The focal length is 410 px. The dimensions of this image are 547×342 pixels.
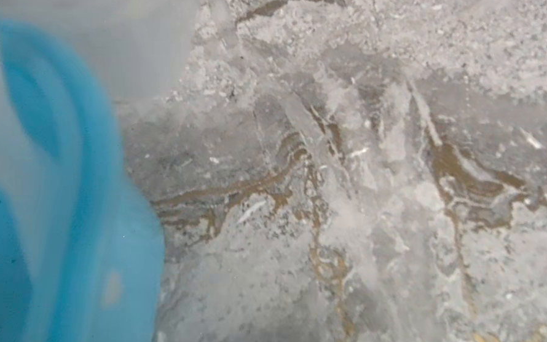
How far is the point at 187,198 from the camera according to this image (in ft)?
0.421

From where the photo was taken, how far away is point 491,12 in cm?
14.4

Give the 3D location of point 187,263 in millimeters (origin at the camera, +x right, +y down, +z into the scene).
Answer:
(-26, 26, 122)

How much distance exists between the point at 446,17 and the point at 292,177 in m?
0.074

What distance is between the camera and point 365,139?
0.433ft

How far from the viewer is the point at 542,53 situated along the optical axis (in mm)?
140

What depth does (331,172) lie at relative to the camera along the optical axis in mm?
129

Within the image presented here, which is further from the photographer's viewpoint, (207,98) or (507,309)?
(207,98)

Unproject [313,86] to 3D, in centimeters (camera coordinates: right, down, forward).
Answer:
(1.3, -2.6, 13.9)

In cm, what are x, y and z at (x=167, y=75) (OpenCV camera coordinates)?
(-3.7, -3.0, 14.2)

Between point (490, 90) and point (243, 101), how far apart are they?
8.0cm

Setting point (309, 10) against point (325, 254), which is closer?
point (325, 254)

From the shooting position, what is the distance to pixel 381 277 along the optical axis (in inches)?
4.72

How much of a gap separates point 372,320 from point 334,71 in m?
0.075

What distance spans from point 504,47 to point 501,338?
8.6cm

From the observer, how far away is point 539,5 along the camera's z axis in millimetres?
144

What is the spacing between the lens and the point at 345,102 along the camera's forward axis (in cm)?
13.6

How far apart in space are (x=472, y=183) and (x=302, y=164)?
52mm

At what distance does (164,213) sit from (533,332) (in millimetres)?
111

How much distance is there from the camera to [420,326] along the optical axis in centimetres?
11.6

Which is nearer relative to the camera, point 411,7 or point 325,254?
point 325,254
